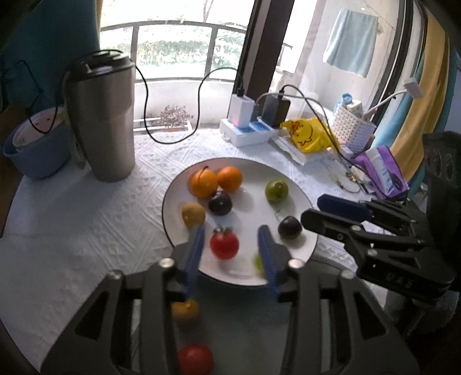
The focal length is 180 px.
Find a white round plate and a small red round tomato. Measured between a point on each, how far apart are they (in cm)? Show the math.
White round plate: pixel (251, 170), depth ~ 24.9 cm
Small red round tomato: pixel (224, 246), depth ~ 14.3 cm
Gap in the image plane ~ 8.1 cm
Depth gap = 24.9 - 14.3 = 10.6 cm
Straight-line distance = sqrt(gap in the image plane**2 + depth gap**2) = sqrt(8.1**2 + 10.6**2) = 13.3 cm
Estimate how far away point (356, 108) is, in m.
0.317
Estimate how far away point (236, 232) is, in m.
0.191
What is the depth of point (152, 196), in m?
0.209
